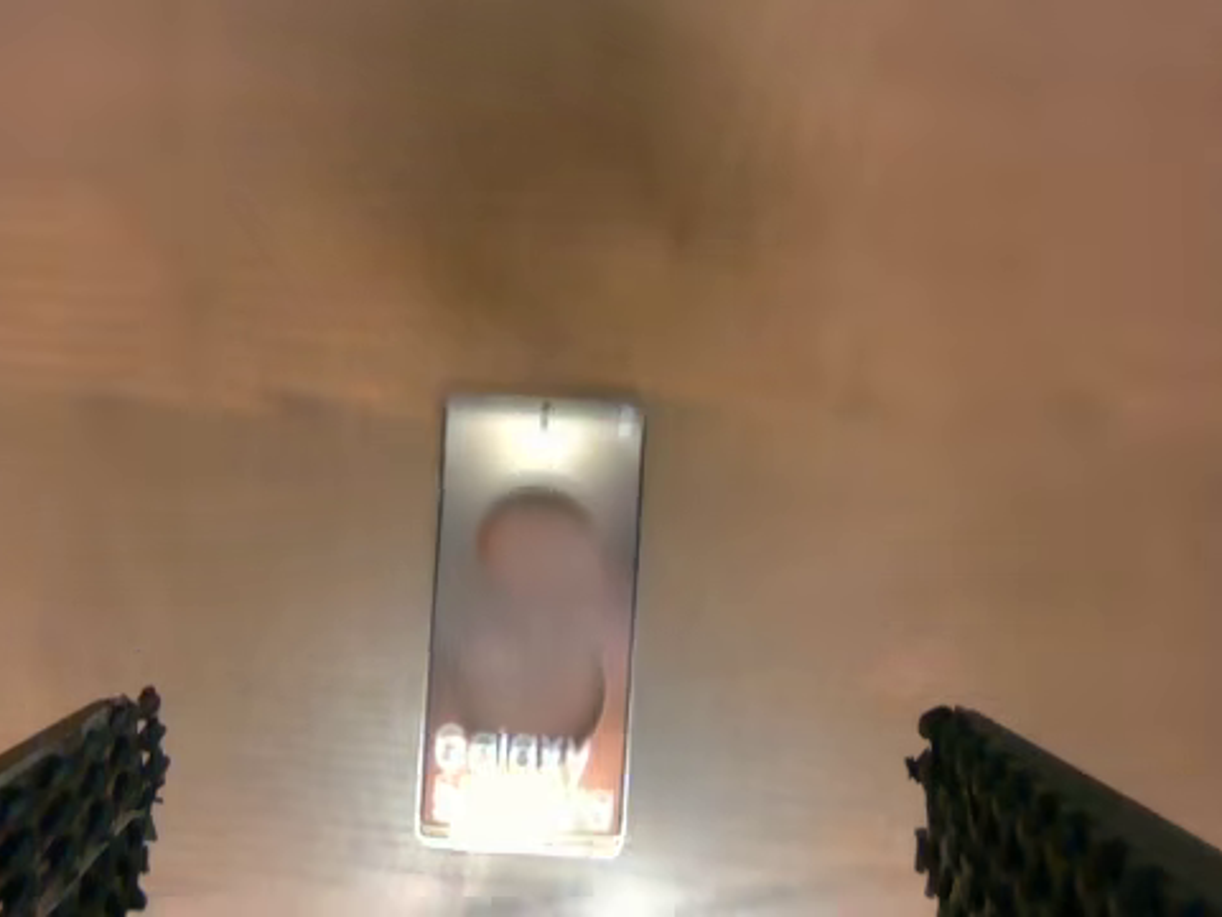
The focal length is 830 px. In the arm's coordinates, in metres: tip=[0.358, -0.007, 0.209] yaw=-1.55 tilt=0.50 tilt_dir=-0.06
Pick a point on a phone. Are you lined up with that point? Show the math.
Phone: pixel (535, 599)
Going straight down, the gripper lands at: (529, 574)
Offset right in the picture ≈ 0.003 m
Offset up in the picture ≈ -0.009 m
Picture right, in the arm's axes = (cos(yaw), sin(yaw)) = (cos(-1.55), sin(-1.55)) = (0.021, -1.000)
Picture up, in the arm's axes = (-sin(yaw), cos(yaw)) = (1.000, 0.021)
Move = offset right * picture right + offset up * picture up = 0.003 * (0.021, -1.000) + (-0.009) * (1.000, 0.021) = (-0.009, -0.003) m
New position = tip + move = (0.358, -0.007) + (-0.009, -0.003) = (0.349, -0.010) m
Length of the move = sqrt((-0.009)^2 + (-0.003)^2) = 0.009 m
Lined up (within 0.02 m)? 0.009 < 0.02, so yes
